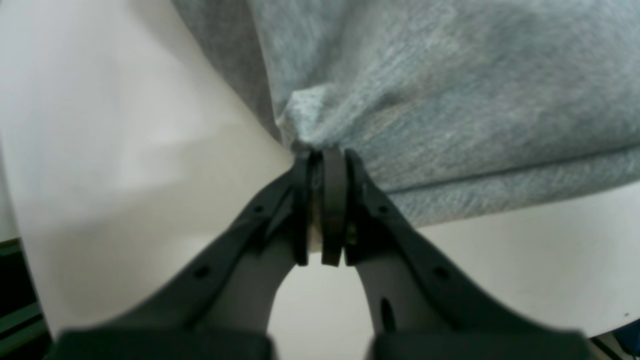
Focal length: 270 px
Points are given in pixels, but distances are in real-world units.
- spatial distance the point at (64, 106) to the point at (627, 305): 18 inches
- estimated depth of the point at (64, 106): 9 inches
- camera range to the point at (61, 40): 9 inches
